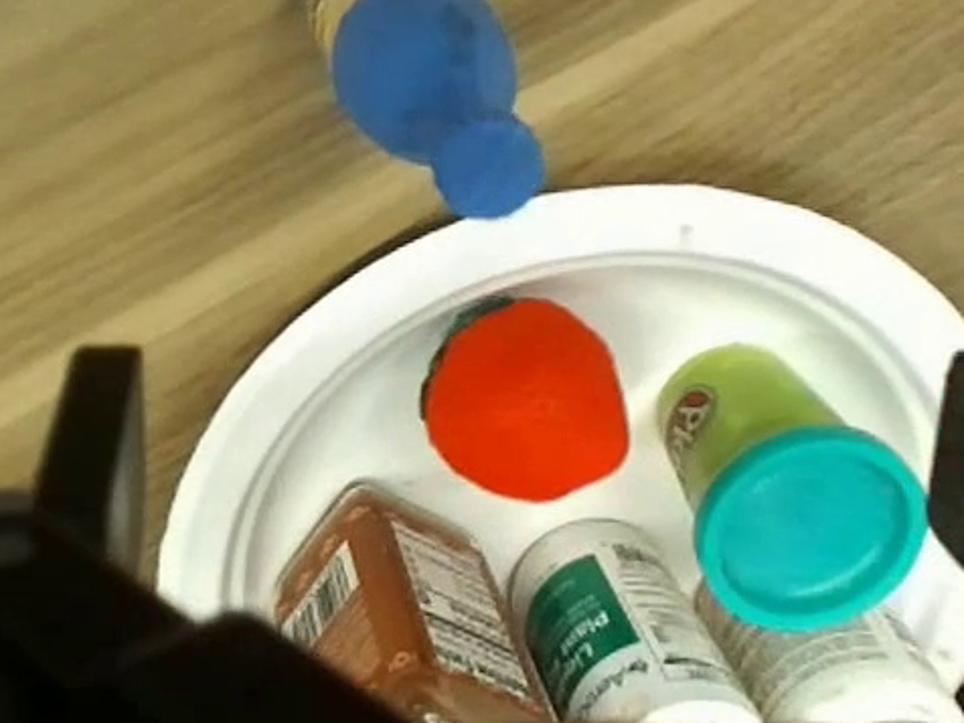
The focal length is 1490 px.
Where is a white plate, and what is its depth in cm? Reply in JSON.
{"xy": [695, 270], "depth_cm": 35.8}
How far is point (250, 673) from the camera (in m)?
0.093
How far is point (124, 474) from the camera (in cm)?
13.1
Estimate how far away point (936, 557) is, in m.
0.383
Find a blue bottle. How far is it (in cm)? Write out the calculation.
Location: (408, 31)
Opposite edges: (346, 111), (502, 33)
Size in pixels = sqrt((502 - 346)^2 + (111 - 33)^2) = 174 px
Real size: about 3.0 cm
Distance = focal length * real size / size in pixels = 1490 * 3.0 / 174 = 25.7 cm
